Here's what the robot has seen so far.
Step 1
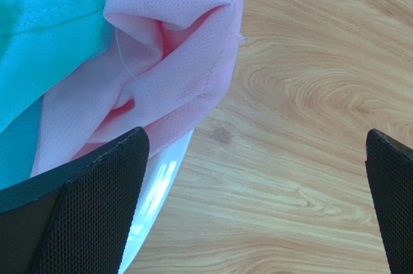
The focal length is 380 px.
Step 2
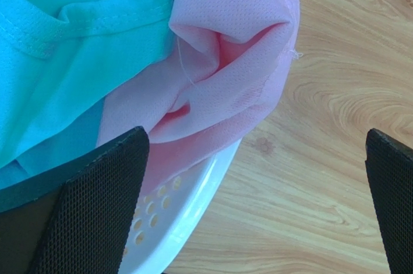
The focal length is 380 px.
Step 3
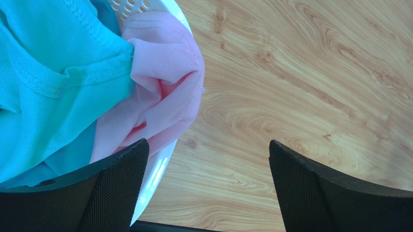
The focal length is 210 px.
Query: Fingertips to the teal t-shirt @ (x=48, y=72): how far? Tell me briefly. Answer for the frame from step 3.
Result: Estimated at 103 mm.
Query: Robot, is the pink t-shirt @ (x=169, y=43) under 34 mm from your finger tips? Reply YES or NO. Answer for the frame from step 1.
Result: NO
